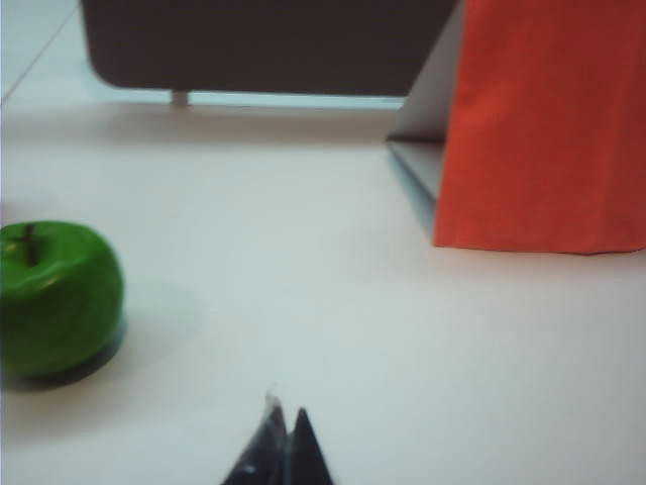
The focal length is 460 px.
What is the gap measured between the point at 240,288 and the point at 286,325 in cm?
4.9

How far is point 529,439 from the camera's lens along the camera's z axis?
0.255m

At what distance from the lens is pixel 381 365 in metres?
0.286

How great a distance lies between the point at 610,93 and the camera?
0.383 metres

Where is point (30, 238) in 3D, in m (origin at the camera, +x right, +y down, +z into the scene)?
(-0.154, -0.002, 0.235)

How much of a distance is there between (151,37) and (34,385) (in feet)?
1.440

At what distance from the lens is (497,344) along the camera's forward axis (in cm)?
31.3

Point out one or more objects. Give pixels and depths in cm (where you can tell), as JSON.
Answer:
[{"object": "mirror", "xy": [419, 152]}, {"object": "cloth", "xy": [550, 122], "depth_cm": 38.1}]

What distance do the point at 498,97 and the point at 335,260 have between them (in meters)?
0.184

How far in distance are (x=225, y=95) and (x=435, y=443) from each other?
56.5 centimetres

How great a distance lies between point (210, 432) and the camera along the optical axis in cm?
23.6

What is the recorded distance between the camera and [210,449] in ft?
0.752

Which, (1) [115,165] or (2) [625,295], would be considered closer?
(2) [625,295]

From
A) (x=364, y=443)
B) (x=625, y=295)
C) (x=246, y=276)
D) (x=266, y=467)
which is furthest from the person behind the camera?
(x=625, y=295)

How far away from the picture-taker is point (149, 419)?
239mm

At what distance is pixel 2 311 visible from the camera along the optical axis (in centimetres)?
21.1

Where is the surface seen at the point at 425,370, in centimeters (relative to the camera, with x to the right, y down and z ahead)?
(5.9, 7.9, 28.7)

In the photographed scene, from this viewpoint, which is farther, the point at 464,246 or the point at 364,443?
the point at 464,246
